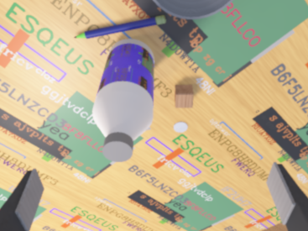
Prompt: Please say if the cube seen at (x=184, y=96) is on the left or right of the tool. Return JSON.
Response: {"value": "right"}

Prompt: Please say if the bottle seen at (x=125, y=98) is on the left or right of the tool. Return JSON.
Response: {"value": "left"}

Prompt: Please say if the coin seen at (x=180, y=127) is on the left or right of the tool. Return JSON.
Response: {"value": "right"}

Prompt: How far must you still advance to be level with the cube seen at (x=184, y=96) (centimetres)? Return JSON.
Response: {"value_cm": 28.0}

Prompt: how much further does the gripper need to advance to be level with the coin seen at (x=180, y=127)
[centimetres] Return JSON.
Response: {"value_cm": 30.6}

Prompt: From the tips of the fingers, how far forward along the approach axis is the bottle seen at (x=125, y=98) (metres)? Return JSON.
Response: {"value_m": 0.171}

